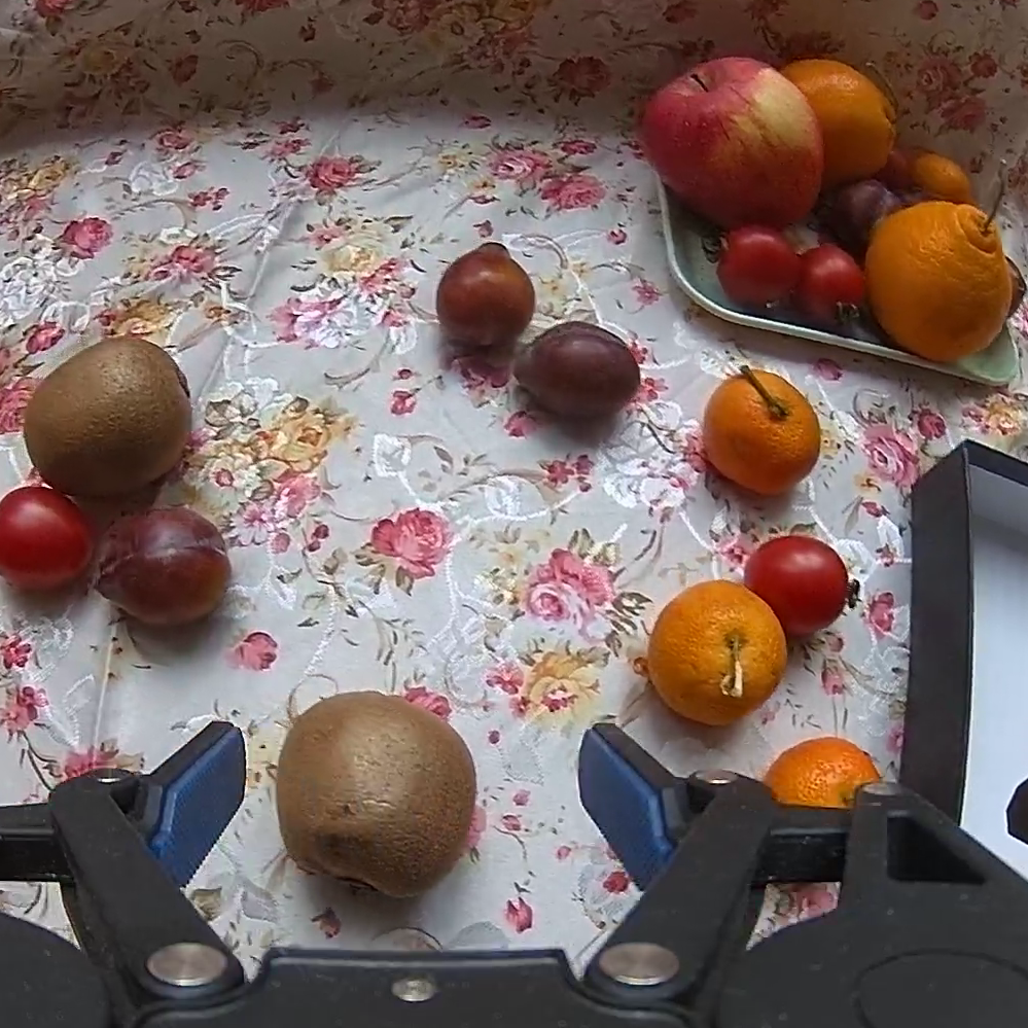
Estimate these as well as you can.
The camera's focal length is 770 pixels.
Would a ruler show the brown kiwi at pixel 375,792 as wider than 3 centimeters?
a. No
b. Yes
b.

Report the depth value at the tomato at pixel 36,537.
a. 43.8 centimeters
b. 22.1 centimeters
b.

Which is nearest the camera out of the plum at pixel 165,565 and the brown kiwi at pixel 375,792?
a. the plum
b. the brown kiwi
b.

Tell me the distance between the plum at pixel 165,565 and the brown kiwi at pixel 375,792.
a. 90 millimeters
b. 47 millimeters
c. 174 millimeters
a.

